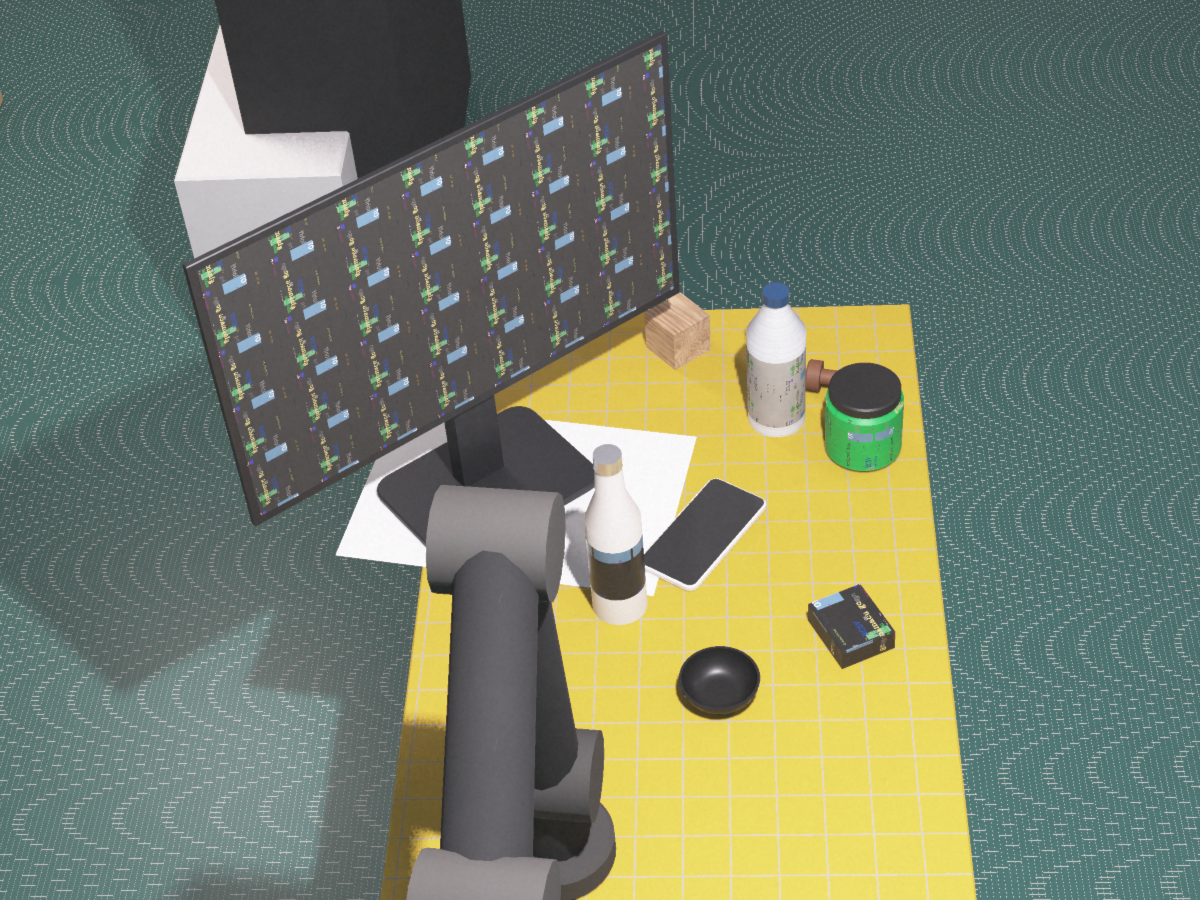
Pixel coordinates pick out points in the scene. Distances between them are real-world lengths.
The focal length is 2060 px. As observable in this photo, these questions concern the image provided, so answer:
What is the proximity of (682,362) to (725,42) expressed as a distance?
1784 millimetres

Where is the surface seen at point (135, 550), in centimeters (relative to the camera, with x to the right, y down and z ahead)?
(-73.2, 15.8, 323.7)

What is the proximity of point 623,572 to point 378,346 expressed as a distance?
349mm

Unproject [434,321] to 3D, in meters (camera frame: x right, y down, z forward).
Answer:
(-0.175, -0.136, 2.168)

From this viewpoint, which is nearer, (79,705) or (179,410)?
(79,705)

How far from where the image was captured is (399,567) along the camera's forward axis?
3.175 m

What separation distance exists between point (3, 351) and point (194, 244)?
0.517 metres

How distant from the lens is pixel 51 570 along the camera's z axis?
126.68 inches

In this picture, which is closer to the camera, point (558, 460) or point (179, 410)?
point (558, 460)

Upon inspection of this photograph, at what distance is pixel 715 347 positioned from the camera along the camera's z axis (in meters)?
2.526

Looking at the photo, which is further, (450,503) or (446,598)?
(446,598)

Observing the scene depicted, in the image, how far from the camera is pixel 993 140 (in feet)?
12.615

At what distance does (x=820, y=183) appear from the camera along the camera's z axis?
12.423 feet

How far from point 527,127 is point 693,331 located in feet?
1.532

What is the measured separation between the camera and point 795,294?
357.0 cm

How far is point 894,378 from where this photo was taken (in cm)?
232.3

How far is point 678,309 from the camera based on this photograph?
2.495 m
